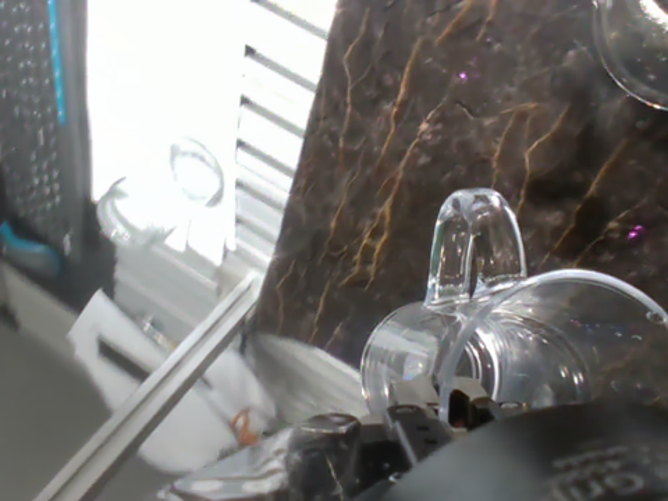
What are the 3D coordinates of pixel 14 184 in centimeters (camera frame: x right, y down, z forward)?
(-38.0, -7.9, 75.0)

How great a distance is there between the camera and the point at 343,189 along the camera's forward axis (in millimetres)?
532

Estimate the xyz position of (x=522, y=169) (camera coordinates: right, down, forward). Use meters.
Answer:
(0.132, -0.057, 0.443)

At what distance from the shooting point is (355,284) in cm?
59.1

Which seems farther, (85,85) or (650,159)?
(85,85)

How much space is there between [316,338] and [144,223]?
0.216m

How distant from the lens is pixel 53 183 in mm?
692

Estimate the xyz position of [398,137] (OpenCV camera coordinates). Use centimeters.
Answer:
(4.9, -8.6, 47.7)

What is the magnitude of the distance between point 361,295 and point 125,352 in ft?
1.501

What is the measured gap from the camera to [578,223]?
44.5 centimetres

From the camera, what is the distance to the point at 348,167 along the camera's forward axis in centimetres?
51.7

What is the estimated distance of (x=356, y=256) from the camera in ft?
1.869

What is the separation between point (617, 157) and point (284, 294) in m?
0.344

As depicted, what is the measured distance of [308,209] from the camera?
566 millimetres

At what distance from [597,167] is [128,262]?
0.557 m

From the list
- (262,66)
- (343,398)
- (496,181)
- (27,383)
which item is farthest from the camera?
(27,383)

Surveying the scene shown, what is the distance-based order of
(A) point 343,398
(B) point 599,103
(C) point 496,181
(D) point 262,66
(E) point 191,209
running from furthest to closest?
(A) point 343,398 → (E) point 191,209 → (D) point 262,66 → (C) point 496,181 → (B) point 599,103

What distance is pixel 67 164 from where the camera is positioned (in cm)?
66.4

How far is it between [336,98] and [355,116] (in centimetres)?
2.0

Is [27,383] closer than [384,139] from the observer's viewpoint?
No

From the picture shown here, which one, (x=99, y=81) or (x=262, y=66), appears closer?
(x=262, y=66)

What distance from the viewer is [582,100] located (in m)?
0.396

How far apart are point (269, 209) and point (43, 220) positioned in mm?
325
